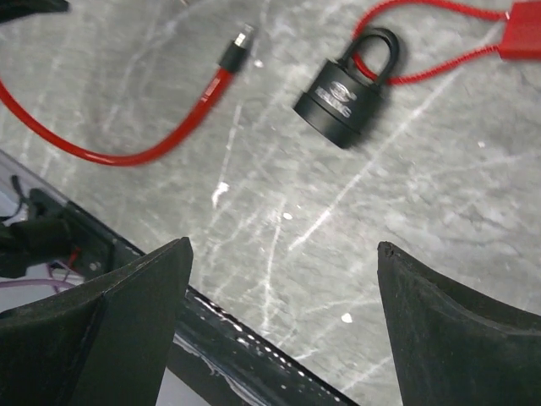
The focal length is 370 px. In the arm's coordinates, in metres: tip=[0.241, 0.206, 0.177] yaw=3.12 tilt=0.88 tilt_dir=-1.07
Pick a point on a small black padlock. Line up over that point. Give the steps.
Small black padlock: at (337, 106)
Where the gripper would land: (398, 200)
Error right in the image ≈ -0.041 m
Error up in the image ≈ 0.072 m
Image right, in the arm's axes = (cos(yaw), sin(yaw)) = (cos(3.12), sin(3.12)) = (-1.000, 0.022)
Image up, in the arm's axes = (-sin(yaw), cos(yaw)) = (-0.022, -1.000)
Move = error right × image right + error up × image up = -0.041 × (-1.000, 0.022) + 0.072 × (-0.022, -1.000) = (0.039, -0.073) m
New position = tip + move = (0.241, 0.206) + (0.039, -0.073) = (0.280, 0.133) m
Distance to move = √(0.039² + (-0.073)²) = 0.083 m
Already lined up (within 0.02 m)? 0.083 ≥ 0.02, so no
